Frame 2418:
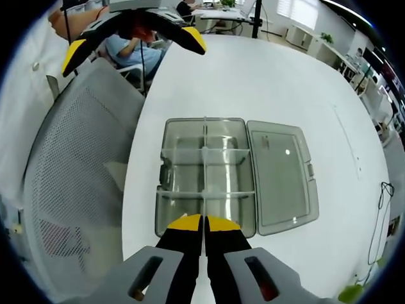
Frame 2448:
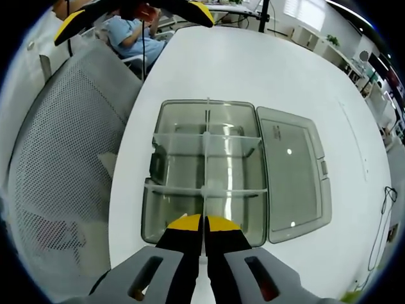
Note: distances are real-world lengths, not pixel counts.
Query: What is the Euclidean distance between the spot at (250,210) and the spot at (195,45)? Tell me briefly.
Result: 44.6 centimetres or so.
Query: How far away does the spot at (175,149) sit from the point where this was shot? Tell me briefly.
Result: Around 16.9 centimetres.
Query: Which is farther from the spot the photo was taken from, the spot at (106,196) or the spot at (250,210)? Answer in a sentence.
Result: The spot at (106,196) is farther.
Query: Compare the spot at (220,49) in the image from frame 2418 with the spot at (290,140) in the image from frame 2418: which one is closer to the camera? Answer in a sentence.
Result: The spot at (290,140) in the image from frame 2418 is closest.
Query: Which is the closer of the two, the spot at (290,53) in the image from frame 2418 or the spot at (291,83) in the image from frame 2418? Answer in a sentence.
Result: The spot at (291,83) in the image from frame 2418 is closer to the camera.
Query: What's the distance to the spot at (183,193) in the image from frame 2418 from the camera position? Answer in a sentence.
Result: Its depth is about 16.0 centimetres.
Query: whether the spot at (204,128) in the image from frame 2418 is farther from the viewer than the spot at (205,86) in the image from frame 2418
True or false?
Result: false
